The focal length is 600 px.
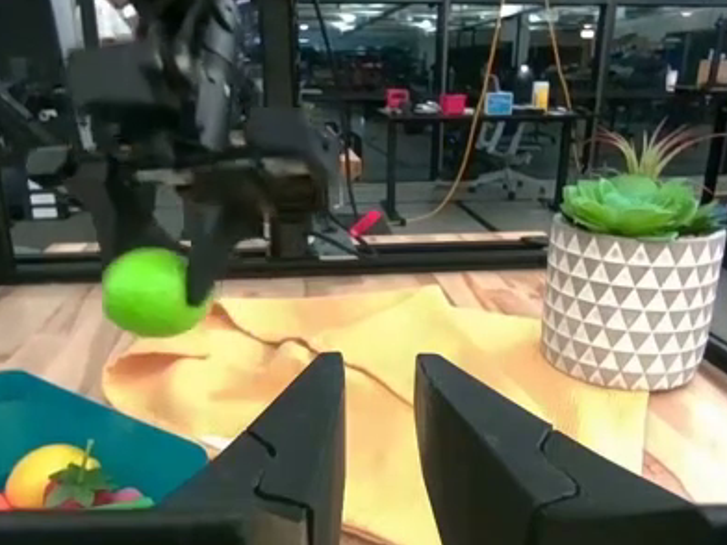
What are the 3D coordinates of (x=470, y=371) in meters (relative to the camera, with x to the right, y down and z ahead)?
(0.085, 0.080, 0.491)

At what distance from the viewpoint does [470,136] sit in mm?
4492

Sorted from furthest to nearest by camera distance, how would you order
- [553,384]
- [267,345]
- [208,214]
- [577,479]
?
[267,345] → [553,384] → [208,214] → [577,479]

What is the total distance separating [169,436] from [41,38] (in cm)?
432.5

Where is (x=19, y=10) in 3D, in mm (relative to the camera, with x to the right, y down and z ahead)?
(-2209, -1685, 3766)

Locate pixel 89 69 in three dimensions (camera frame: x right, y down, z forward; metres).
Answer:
(-0.138, -0.103, 0.299)

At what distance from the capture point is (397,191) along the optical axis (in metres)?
4.771

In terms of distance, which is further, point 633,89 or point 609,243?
point 633,89

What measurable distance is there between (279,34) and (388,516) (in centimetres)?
48.1

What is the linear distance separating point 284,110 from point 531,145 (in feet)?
16.276

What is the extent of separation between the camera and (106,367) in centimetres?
47.7

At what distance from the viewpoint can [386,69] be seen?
14.820 ft

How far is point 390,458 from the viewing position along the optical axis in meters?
0.387

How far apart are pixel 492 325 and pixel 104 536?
58.3cm

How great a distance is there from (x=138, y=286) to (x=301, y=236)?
1.489 feet

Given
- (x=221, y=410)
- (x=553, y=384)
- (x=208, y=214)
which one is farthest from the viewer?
(x=553, y=384)

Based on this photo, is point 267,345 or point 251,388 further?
point 267,345

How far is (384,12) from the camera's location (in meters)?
4.445

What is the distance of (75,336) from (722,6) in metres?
5.176

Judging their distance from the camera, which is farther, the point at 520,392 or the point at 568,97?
the point at 568,97

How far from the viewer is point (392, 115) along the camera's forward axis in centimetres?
434.9

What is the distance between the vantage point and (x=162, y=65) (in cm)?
29.8

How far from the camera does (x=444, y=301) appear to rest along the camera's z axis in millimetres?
614
